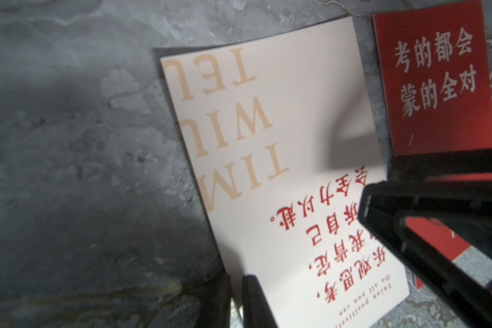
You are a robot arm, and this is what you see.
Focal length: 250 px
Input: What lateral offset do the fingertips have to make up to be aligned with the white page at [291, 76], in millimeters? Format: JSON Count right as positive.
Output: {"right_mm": 23}
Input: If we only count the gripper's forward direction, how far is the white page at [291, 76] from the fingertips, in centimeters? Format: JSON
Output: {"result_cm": 4.9}
